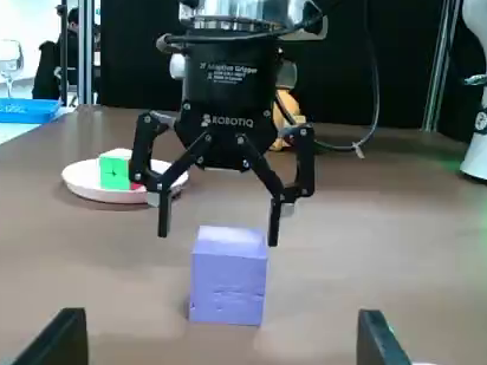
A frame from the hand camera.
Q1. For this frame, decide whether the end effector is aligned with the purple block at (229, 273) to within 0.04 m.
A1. Nope

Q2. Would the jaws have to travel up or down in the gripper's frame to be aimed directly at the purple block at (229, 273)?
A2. Down

